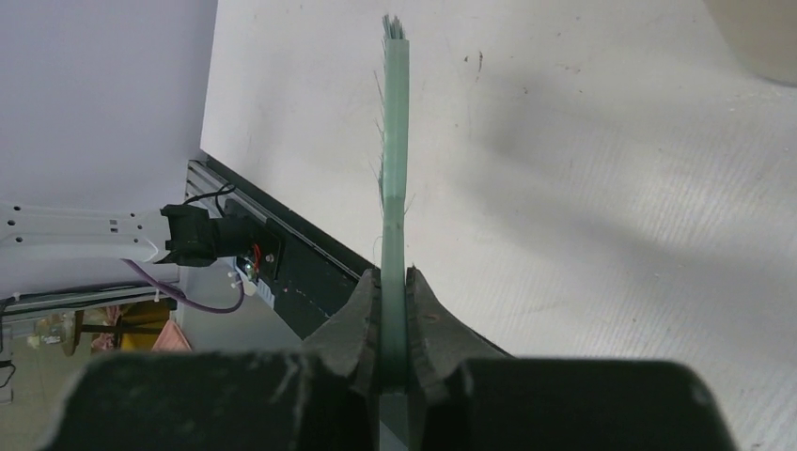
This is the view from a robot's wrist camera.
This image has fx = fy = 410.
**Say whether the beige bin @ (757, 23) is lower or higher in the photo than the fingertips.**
In the photo, the beige bin @ (757, 23) appears higher than the fingertips.

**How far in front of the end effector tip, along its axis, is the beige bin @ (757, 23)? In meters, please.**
That'd be 0.161 m.

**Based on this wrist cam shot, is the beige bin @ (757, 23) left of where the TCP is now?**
no

